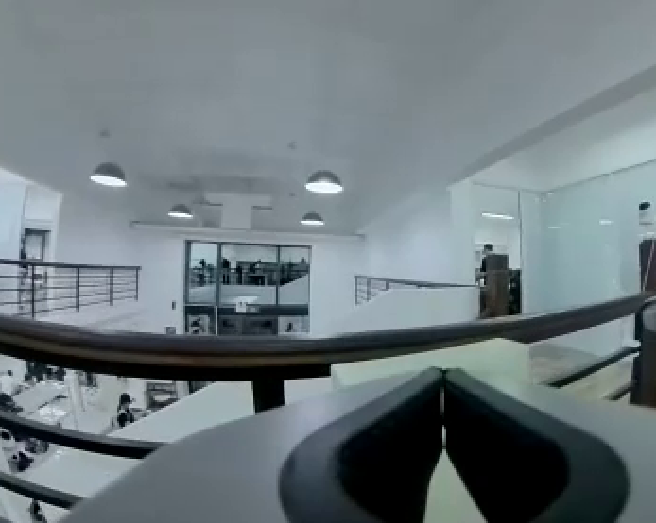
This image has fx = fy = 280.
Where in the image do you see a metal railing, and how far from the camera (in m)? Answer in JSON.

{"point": [203, 346], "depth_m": 0.54}

